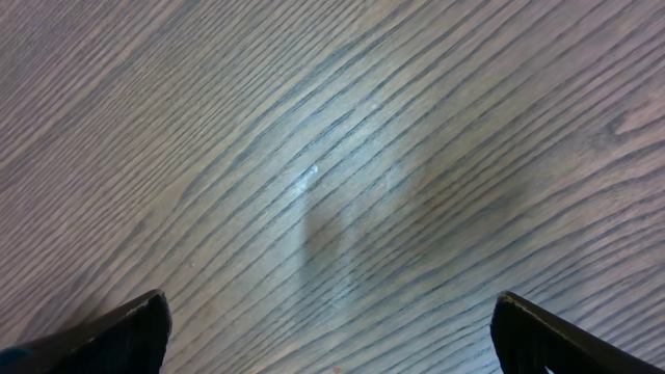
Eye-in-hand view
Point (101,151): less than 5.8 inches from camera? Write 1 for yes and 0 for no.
0
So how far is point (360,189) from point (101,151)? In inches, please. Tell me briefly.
Somewhere around 6.7 inches.
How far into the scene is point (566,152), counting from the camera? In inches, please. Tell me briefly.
Looks like 6.6 inches.
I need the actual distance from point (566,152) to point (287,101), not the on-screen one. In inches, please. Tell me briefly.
Somewhere around 5.9 inches.
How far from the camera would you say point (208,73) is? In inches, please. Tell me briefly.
Around 7.9 inches.
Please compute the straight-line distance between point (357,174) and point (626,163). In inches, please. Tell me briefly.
Approximately 5.2 inches.
